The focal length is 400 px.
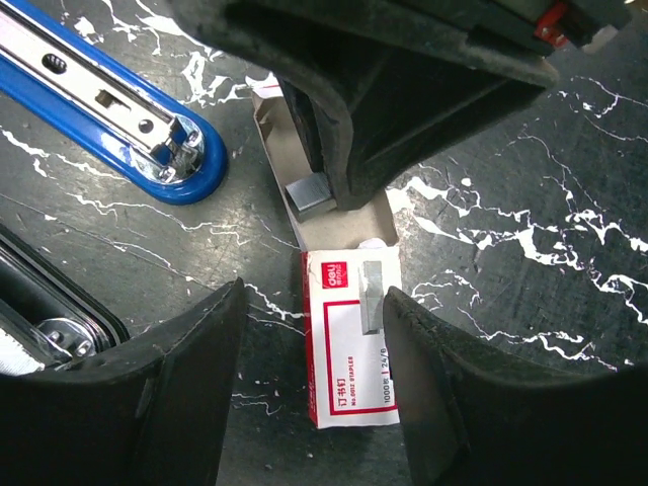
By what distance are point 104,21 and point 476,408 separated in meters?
0.191

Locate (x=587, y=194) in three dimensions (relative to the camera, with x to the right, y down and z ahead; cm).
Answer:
(12.9, -2.4, 18.7)

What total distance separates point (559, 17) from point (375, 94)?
3.7 cm

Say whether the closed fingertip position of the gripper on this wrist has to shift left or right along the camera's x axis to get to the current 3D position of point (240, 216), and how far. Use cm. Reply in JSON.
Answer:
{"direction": "left", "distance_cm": 3.0}

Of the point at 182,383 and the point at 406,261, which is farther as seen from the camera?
the point at 406,261

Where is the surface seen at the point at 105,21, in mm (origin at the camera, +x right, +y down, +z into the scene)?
(-87, -92, 162)

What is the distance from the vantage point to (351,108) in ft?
0.274

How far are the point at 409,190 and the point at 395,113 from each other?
0.081m

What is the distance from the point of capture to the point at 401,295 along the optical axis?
13.0cm

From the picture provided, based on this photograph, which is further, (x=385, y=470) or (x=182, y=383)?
(x=385, y=470)

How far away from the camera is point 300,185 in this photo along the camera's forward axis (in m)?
0.152

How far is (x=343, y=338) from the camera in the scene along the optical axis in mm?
151

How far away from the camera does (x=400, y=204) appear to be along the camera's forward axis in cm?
17.4

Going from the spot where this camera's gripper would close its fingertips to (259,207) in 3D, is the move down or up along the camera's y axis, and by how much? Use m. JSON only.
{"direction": "up", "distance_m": 0.035}

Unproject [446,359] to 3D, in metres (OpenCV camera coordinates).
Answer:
(0.026, 0.023, 0.080)

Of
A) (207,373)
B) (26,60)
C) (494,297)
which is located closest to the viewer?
(207,373)

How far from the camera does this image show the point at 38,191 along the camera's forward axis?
156 millimetres

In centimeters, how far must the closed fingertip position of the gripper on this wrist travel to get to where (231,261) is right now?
3.8

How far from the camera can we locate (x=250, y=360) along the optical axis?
0.163 m

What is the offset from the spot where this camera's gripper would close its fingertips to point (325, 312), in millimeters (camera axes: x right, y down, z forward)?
(5, 7, 2)

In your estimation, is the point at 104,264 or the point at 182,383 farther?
the point at 104,264

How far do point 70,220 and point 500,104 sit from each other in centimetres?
15.8

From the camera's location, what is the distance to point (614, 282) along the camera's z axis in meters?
0.186

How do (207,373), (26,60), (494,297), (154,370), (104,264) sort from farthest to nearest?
(494,297) → (104,264) → (26,60) → (207,373) → (154,370)

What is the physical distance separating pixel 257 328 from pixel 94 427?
0.364 feet

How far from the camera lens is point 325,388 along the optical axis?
0.149m

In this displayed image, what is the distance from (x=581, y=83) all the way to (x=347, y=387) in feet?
0.590
